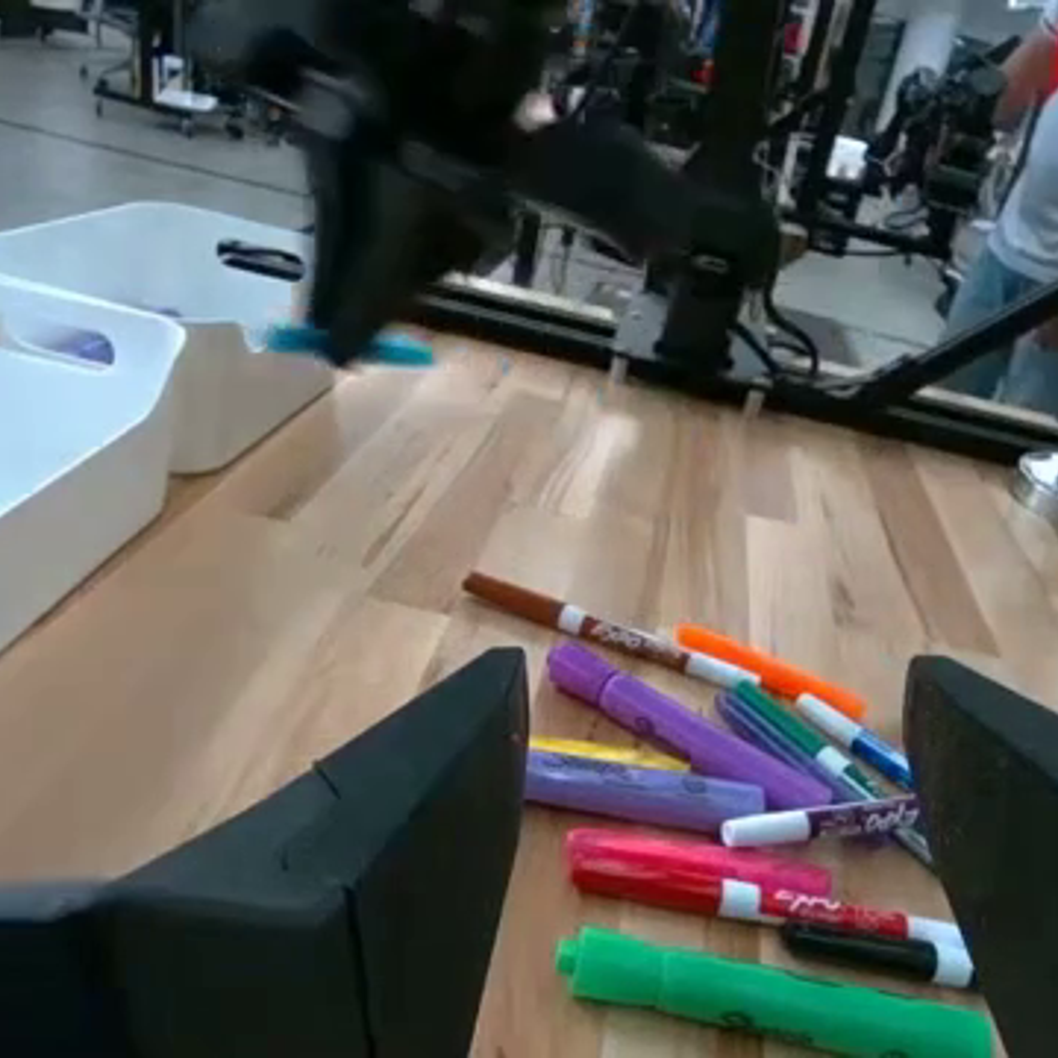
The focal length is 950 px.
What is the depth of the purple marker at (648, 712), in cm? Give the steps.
Physical size ~ 11.4 cm
Endpoints: (551, 657), (811, 806)
Size in pixels = sqrt((811 - 551)**2 + (806 - 657)**2) = 300 px
Distance from the camera = focal length * physical size / size in pixels = 950 * 11.4 / 300 = 36.1 cm
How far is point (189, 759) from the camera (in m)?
0.305
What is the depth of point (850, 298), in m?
3.489
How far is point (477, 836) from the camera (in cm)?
8.1
